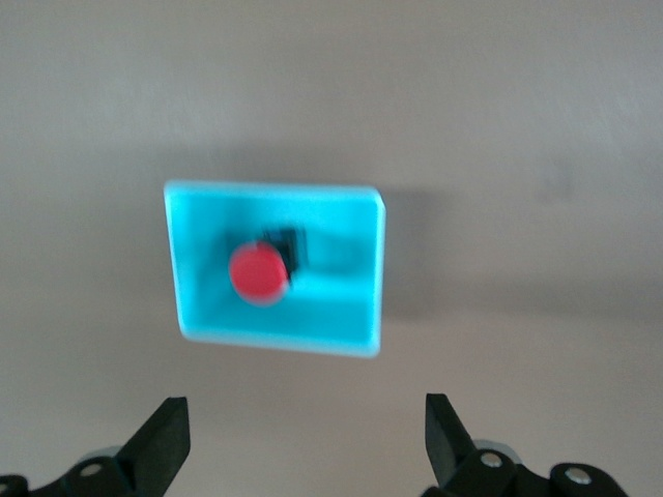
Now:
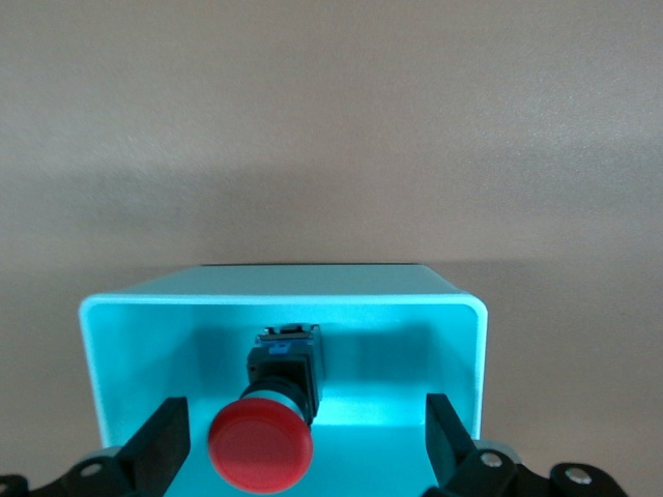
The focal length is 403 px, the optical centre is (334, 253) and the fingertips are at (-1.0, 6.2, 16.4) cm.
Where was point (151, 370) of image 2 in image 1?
[200, 245]
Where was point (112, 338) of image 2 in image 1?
[181, 220]
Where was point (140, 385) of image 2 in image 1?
[194, 251]
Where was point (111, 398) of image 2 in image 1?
[179, 251]
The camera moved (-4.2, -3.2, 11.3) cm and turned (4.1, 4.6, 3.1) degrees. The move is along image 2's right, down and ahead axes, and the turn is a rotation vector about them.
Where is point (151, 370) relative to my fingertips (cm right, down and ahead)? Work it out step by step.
Match in image 1: (200, 245)
Lens distortion: small
Corrected for the turn = (200, 245) rotated by (-4.1, -4.6, -3.1) degrees = (163, 282)
Parallax in y = 282 - 370 = -88 px
Pixels from centre = 282 - 253 = 29 px
Depth = (focal length × move down - pixels from centre × move ahead) / parallax = (403 × (-3.2) - 29 × 11.3) / (-88) = (-1289.6 - 327.7) / (-88) = -1617.3 / (-88) = 18.4 cm
Right of the camera = (x - centre x) × depth / focal length = (151 - 334) × 18.4 / 403 = -8.4 cm
Down from the camera = (y - centre y) × depth / focal length = (370 - 253) × 18.4 / 403 = 5.3 cm
From the fingertips = (right, down, depth) - fingertips = (-8.4, 5.3, 18.4) - (-1.0, 6.2, 16.4) = (-7.4, -0.9, 2.0) cm
Would closing now pinch that exact spot? no
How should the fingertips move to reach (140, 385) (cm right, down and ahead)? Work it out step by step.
Match in image 1: (194, 251)
Lens distortion: small
Corrected for the turn = (194, 251) rotated by (-4.1, -4.6, -3.1) degrees = (157, 289)
Parallax in y = 289 - 385 = -96 px
Pixels from centre = 289 - 253 = 36 px
Depth = (focal length × move down - pixels from centre × move ahead) / parallax = (403 × (-3.2) - 36 × 11.3) / (-96) = (-1289.6 - 406.8) / (-96) = -1696.4 / (-96) = 17.7 cm
Right of the camera = (x - centre x) × depth / focal length = (140 - 334) × 17.7 / 403 = -8.5 cm
Down from the camera = (y - centre y) × depth / focal length = (385 - 253) × 17.7 / 403 = 5.8 cm
From the fingertips = (right, down, depth) - fingertips = (-8.5, 5.8, 17.7) - (-1.0, 6.2, 16.4) = (-7.5, -0.4, 1.3) cm
Would closing now pinch that exact spot? no
